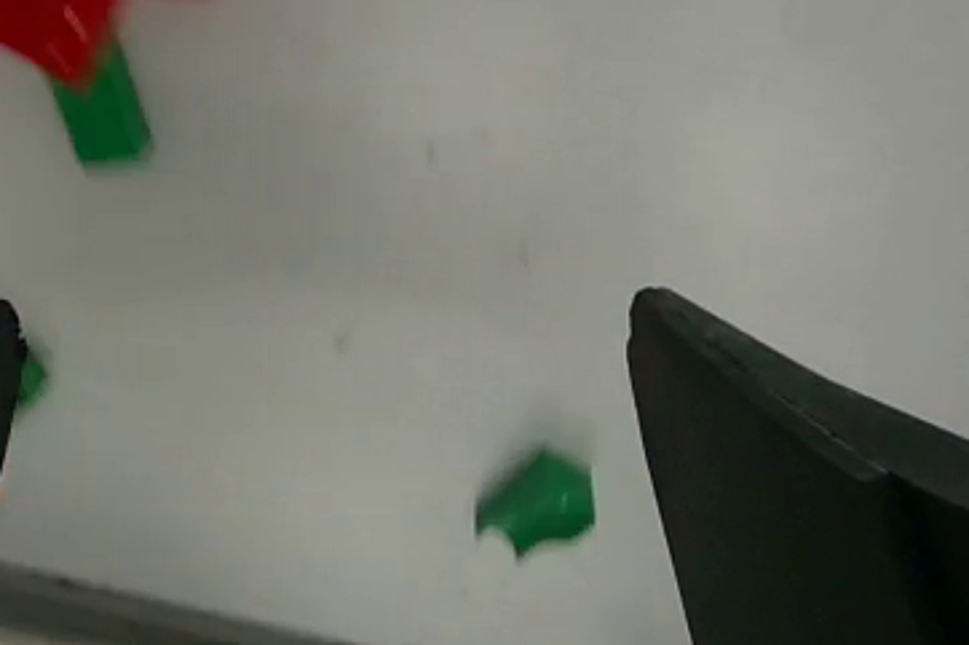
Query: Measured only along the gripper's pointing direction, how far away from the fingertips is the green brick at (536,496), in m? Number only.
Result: 0.039
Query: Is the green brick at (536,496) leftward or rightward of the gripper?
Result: right
